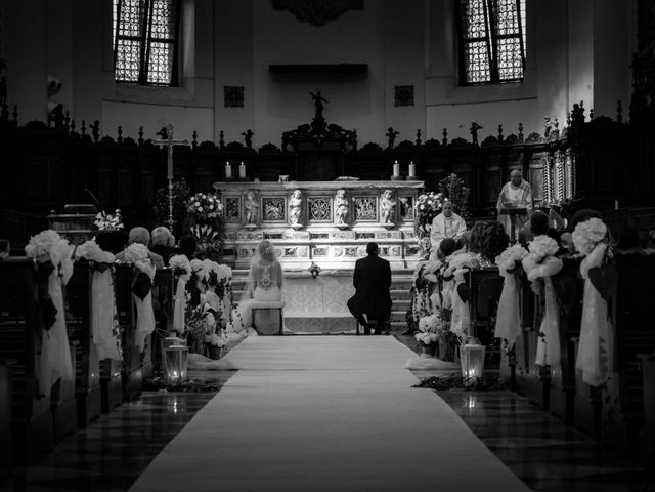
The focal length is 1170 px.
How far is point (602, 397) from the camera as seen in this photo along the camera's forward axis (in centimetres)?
706

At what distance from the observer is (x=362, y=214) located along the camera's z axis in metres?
22.0

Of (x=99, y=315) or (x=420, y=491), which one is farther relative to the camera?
(x=99, y=315)

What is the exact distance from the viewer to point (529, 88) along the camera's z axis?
88.7 feet

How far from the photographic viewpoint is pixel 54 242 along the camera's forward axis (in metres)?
6.72

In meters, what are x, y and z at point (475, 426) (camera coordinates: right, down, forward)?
(0.97, 1.18, 7.68)

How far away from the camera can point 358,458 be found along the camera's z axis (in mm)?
6344

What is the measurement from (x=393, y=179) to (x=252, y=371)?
10.9 metres

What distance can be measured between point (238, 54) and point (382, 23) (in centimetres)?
352

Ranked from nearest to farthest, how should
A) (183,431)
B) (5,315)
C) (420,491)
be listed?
(420,491) → (183,431) → (5,315)

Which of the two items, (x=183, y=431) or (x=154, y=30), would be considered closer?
(x=183, y=431)

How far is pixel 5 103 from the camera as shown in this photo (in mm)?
22109

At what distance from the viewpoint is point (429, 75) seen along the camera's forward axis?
27.8 meters

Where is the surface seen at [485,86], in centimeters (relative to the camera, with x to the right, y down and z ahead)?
(374, -377, 2772)

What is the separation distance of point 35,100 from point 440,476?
19490 millimetres

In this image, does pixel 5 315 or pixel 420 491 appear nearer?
pixel 420 491

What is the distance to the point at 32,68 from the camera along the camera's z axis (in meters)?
23.7

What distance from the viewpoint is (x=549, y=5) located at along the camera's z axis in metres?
26.0

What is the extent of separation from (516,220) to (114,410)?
7655mm

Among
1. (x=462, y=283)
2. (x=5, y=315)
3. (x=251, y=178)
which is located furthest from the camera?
(x=251, y=178)

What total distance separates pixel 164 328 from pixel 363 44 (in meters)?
17.7

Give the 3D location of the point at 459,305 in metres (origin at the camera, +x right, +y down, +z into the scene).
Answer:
(1.31, 0.59, 11.62)

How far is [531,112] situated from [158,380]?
18079 mm
